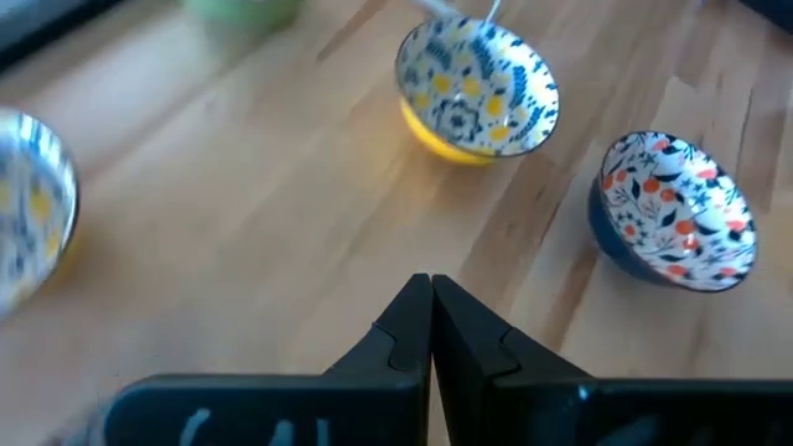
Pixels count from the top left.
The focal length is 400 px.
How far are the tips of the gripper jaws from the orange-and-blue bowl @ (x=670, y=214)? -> 29.4 centimetres
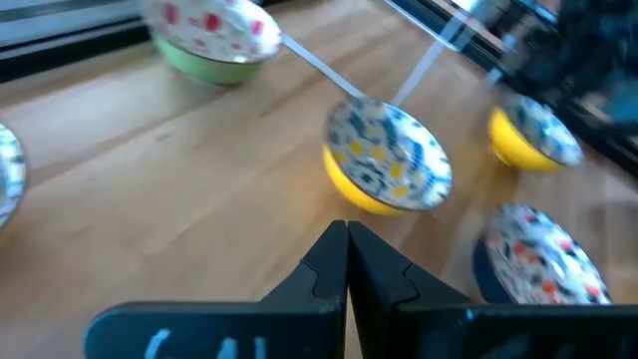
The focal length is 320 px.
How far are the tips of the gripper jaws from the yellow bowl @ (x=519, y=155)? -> 36.2 centimetres
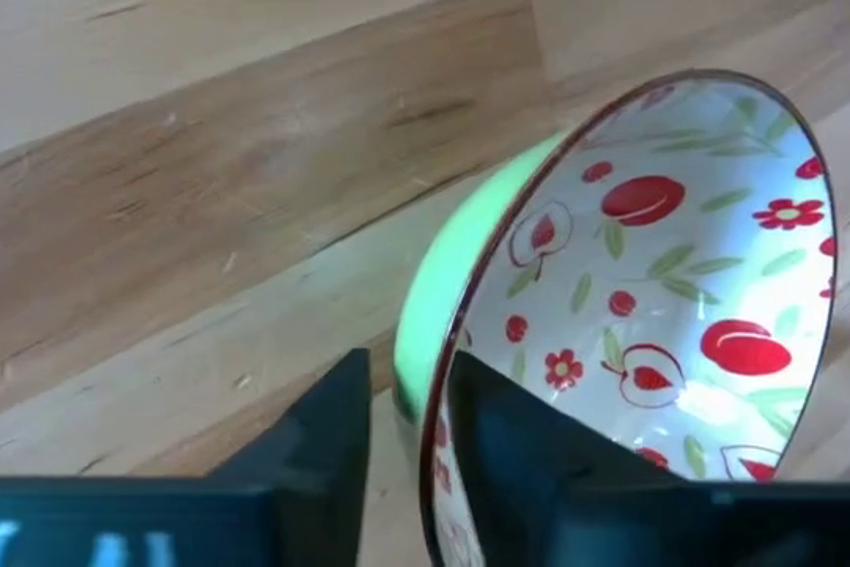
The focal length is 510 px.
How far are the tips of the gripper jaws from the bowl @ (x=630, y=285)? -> 7.0 centimetres
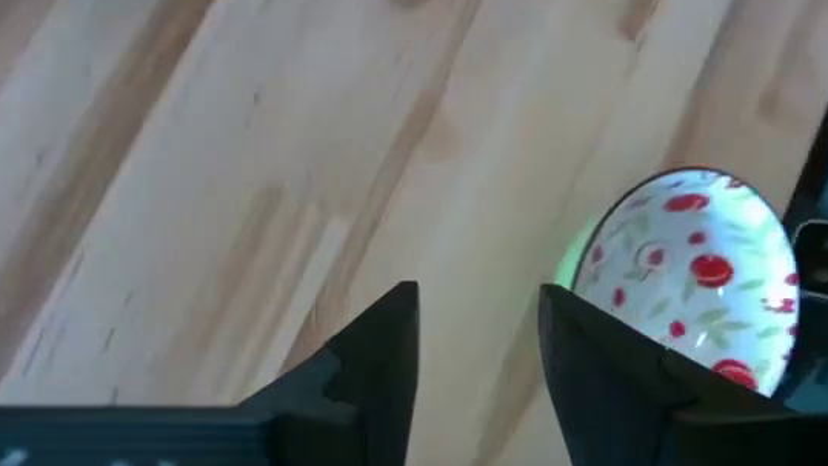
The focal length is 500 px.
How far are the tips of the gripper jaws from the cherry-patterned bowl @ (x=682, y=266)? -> 17.2 centimetres
